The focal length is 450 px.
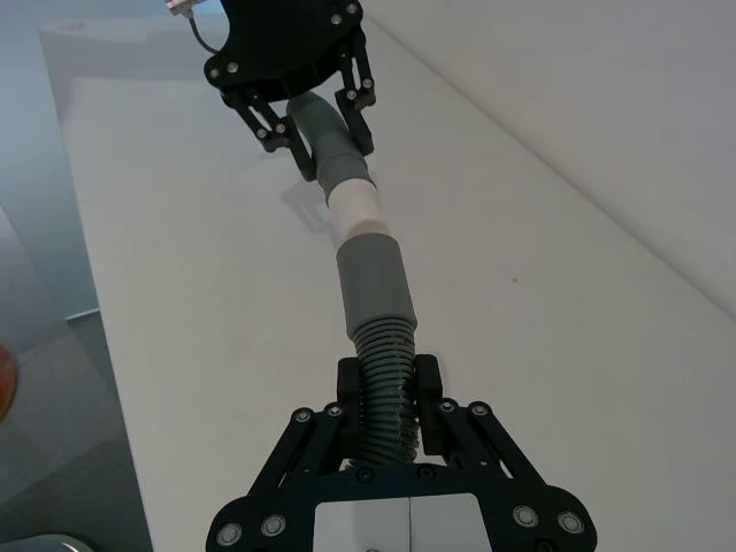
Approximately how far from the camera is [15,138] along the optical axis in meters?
0.81

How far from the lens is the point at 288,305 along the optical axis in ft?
1.12

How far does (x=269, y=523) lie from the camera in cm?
10.2

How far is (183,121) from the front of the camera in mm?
476

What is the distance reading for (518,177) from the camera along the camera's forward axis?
50.6 centimetres

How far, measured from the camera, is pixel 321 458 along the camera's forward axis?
0.13m

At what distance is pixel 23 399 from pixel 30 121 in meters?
0.67

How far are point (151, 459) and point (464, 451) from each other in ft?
0.66

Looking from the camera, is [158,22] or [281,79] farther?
[158,22]

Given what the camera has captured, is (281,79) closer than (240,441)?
Yes

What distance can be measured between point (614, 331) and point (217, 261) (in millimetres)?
335

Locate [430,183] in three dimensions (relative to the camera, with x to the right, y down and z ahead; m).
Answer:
(0.064, -0.098, 0.478)

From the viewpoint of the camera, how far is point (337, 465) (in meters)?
0.14

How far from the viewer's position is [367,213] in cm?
19.7

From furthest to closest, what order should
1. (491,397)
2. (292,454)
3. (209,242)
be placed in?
(209,242)
(491,397)
(292,454)

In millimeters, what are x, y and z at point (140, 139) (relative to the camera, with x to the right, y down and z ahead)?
(-229, -136, 448)

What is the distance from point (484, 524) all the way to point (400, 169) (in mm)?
421

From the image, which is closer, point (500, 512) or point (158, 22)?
point (500, 512)

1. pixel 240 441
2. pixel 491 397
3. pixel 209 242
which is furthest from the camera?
pixel 209 242

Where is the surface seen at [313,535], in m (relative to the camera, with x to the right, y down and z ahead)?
(-0.012, 0.057, 0.098)

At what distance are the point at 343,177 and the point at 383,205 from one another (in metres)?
0.23

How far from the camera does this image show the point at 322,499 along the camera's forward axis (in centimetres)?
10.6

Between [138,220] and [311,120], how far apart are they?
8.46 inches
